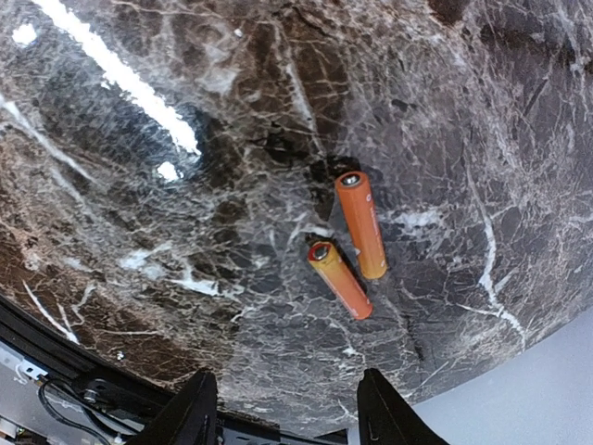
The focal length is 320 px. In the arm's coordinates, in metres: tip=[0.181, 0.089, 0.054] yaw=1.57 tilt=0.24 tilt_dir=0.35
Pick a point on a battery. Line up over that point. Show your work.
Battery: pixel (324, 259)
Where the gripper would land: (279, 282)
Offset right in the picture ≈ 0.016 m
Offset up in the picture ≈ 0.021 m
Picture right, in the arm's axes = (cos(yaw), sin(yaw)) = (cos(1.57), sin(1.57)) = (0.001, 1.000)
Picture up, in the arm's axes = (-sin(yaw), cos(yaw)) = (-1.000, 0.001)
Move = offset right × picture right + offset up × picture up = 0.016 × (0.001, 1.000) + 0.021 × (-1.000, 0.001) = (-0.021, 0.016) m
Goal = tip + move = (0.181, 0.089) + (-0.021, 0.016) = (0.160, 0.105) m
Distance to move = √((-0.021)² + 0.016²) = 0.026 m
Lined up already (within 0.02 m)? 0.026 ≥ 0.02, so no
